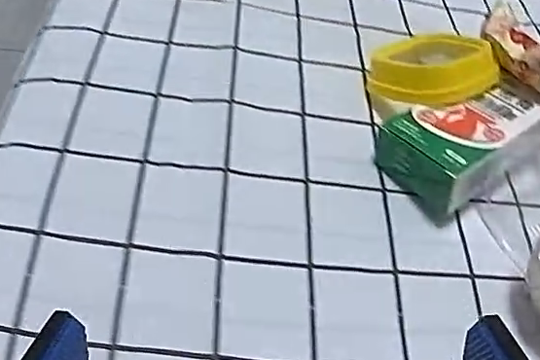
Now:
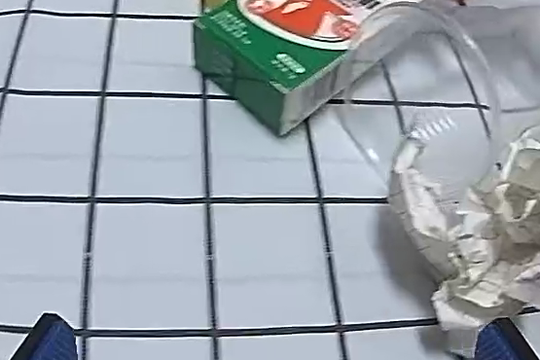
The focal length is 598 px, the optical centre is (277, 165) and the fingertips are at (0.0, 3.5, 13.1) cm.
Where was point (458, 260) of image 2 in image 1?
out of view
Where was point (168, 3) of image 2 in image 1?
[346, 107]
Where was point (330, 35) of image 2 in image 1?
[483, 138]
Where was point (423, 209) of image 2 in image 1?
out of view
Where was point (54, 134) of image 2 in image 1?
[272, 210]
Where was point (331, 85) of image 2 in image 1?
[474, 184]
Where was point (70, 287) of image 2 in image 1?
[300, 332]
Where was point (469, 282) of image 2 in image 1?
out of view
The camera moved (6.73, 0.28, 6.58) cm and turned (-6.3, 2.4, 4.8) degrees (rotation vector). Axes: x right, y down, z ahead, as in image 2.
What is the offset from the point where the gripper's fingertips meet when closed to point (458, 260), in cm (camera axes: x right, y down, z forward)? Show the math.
Same point in image 1: out of view, so can't triangulate
Depth by eye ≈ 16.4 cm
Right of the camera ≈ 5.2 cm
Down from the camera ≈ 2.7 cm
Offset = (right, down, depth) - fingertips = (5.2, 2.7, 16.4) - (0.0, 3.5, 13.1) = (5.2, -0.8, 3.3) cm
Would closing now pinch that exact spot? no
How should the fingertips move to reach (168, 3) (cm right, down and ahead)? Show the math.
Same point in image 1: (346, 107)
Lens distortion: small
Without the rotation = (346, 107) rotated by (6.3, -2.4, -4.8) degrees = (314, 35)
Shift in x = 314 - 168 = 146 px
Pixels from centre = 314 - 277 = 37 px
Depth = (focal length · move right - pixels from centre · move ahead) / shift = (598 · 6.73 - 37 · 6.58) / 146 = (4024.54 - 243.46) / 146 = 3781.08 / 146 = 25.9 cm
Right of the camera ≈ -4.9 cm
Down from the camera ≈ -7.3 cm
Offset = (right, down, depth) - fingertips = (-4.9, -7.3, 25.9) - (0.0, 3.5, 13.1) = (-4.9, -10.8, 12.8) cm
Would closing now pinch that exact spot? no
